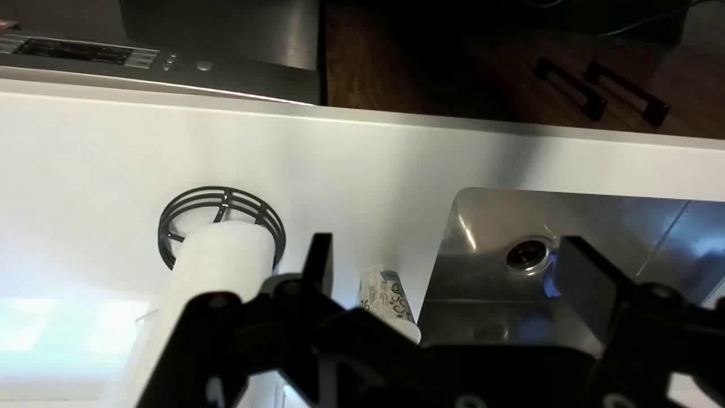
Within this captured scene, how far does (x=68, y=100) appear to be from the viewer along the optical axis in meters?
0.446

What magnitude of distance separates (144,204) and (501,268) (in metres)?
0.717

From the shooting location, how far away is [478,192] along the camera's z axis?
22.66 inches

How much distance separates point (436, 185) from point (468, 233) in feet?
1.102

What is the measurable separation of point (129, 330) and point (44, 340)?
5.47 inches

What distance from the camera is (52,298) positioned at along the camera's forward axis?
61.6 cm

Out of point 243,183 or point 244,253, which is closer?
point 244,253

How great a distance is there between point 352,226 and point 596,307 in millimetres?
456

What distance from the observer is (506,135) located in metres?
0.515

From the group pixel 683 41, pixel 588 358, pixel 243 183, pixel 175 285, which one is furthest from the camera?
pixel 683 41

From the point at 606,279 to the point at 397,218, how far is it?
0.452 metres

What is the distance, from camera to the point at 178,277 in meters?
0.458

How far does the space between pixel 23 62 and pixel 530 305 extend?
1.034 meters

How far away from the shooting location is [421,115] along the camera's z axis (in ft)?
1.678

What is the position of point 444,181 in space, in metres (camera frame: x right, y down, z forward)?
(0.104, -0.032, 0.548)

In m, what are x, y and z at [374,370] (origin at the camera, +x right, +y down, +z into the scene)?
(0.002, 0.031, 0.079)

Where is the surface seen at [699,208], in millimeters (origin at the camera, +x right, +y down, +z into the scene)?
(704, 6, 877)

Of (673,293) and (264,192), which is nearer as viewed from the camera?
(673,293)

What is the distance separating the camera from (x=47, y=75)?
0.469 metres

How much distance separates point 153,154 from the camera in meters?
0.491

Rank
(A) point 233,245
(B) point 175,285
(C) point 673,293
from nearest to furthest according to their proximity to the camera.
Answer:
(C) point 673,293
(B) point 175,285
(A) point 233,245

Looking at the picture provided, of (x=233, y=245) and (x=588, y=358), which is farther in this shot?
(x=233, y=245)

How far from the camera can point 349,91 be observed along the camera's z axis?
0.548 meters
